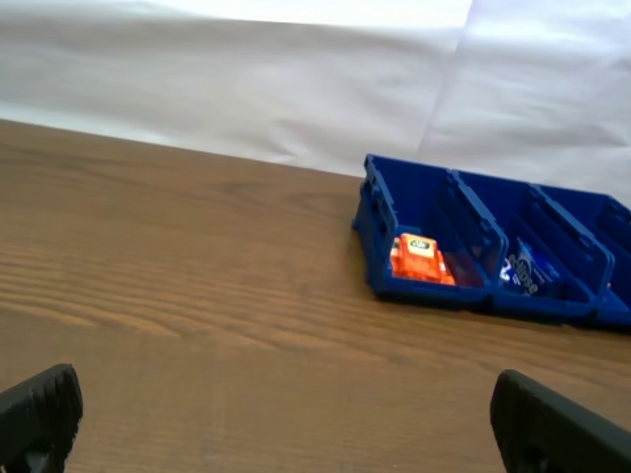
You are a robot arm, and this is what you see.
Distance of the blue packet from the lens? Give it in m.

It's roughly 0.403 m from the lens.

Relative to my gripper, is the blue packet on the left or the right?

Right.

